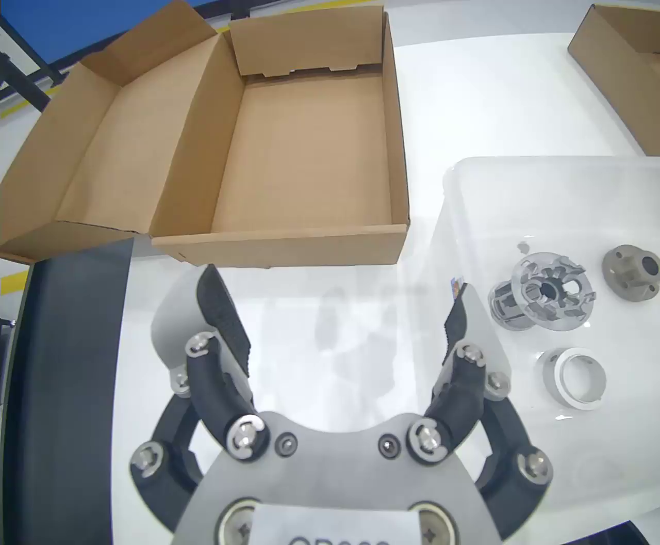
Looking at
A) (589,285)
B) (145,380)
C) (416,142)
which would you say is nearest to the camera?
(589,285)

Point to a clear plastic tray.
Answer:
(465,175)

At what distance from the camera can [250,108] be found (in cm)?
34.0

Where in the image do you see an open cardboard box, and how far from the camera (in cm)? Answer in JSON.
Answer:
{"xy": [304, 154], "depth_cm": 29.9}

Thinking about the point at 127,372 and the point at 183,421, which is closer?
the point at 183,421

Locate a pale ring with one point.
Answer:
(572, 378)

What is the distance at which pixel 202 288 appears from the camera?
9.5cm

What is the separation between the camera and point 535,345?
202 millimetres

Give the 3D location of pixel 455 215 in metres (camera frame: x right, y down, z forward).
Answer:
(0.086, -0.038, 0.156)

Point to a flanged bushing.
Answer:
(631, 268)

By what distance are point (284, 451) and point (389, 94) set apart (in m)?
0.334

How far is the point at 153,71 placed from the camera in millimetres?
330

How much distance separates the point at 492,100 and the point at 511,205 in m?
0.197

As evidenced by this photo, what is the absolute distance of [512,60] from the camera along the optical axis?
30.7cm

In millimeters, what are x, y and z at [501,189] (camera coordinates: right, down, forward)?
(132, -62, 175)

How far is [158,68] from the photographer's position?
32.9cm

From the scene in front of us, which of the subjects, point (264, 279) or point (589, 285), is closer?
point (589, 285)

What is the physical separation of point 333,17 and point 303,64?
65 millimetres

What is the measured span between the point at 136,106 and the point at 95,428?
0.397m

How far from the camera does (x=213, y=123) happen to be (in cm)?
29.6

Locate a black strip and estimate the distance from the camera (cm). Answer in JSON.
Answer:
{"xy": [68, 362], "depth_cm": 27.3}

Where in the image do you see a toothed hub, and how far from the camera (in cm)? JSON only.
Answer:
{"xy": [547, 295], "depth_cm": 16.8}

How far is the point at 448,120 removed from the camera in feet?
0.944
